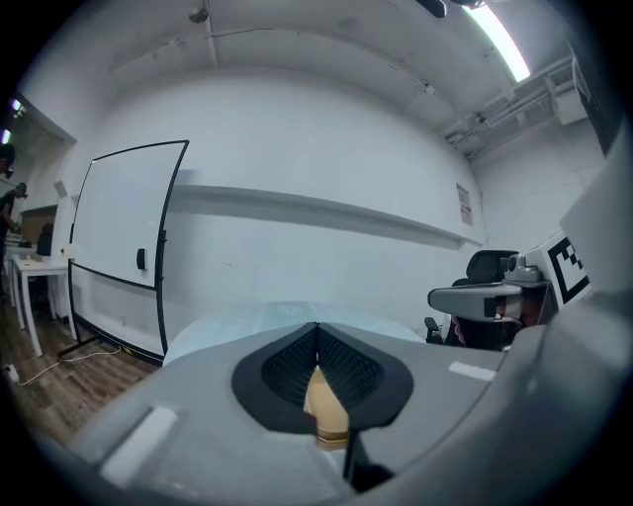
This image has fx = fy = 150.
What depth does the camera see the surface at (402, 293) at in meters?
1.327
quick q: the surface at (255, 310) farther from cam than the surface at (283, 209)? Write 1 for yes and 0 for no.
0
Checking: how far is the wall @ (298, 228) from my camera right now in meters?
1.115
